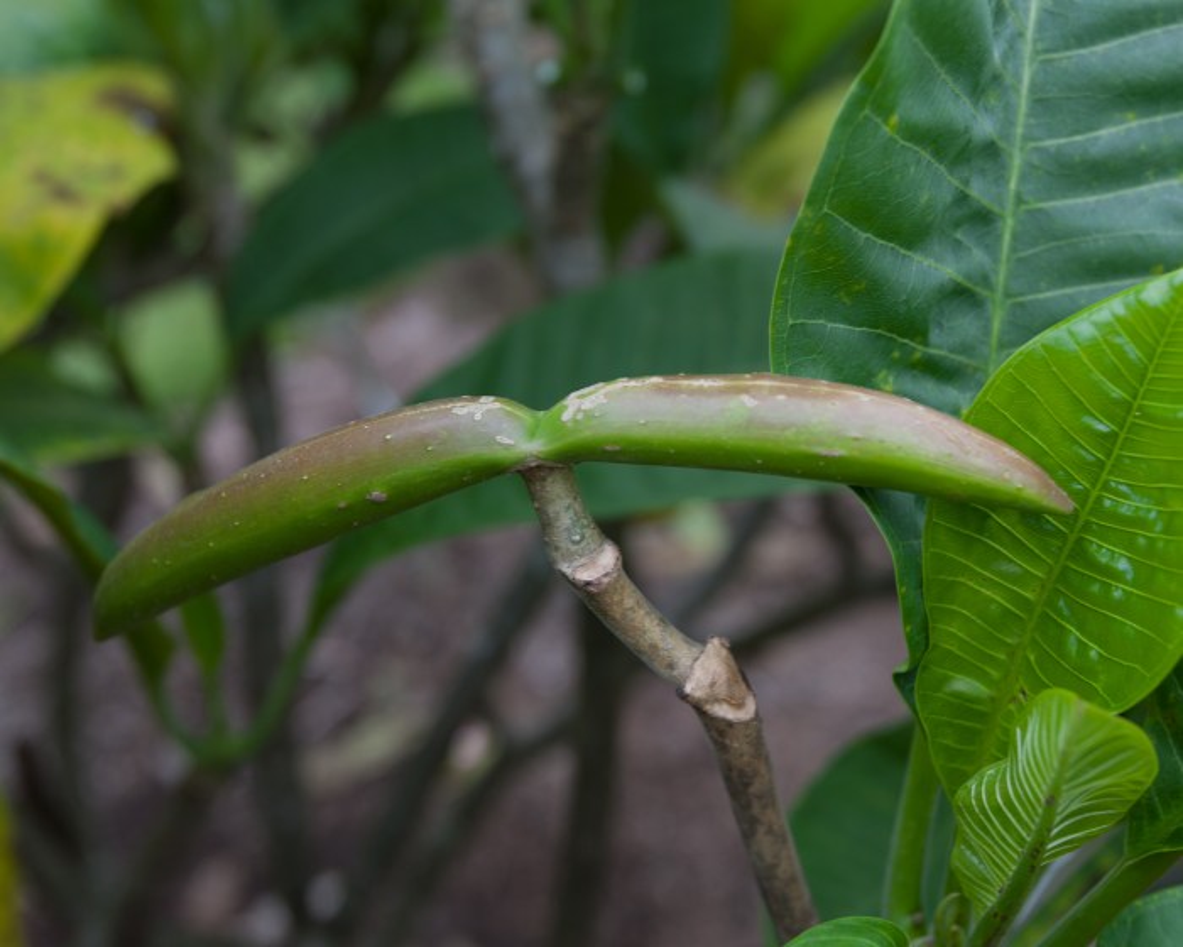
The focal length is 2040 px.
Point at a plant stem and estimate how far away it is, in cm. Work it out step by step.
Position in the image: (690, 682)
Opposite edges: (541, 465), (815, 919)
Size in pixels = √((815 - 541)² + (919 - 465)²) = 530 px
Actual size ≈ 13.7 cm
Distance = focal length × actual size / size in pixels = 2040 × 13.7 / 530 = 52.7 cm
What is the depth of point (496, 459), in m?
0.49
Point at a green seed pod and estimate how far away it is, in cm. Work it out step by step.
Position in the image: (555, 437)
Opposite edges: (115, 558), (1021, 457)
Size in pixels = √((1021 - 115)² + (558 - 457)²) = 912 px
Actual size ≈ 22.1 cm
Distance = focal length × actual size / size in pixels = 2040 × 22.1 / 912 = 49.4 cm
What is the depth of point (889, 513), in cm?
57.1
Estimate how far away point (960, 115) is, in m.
0.58
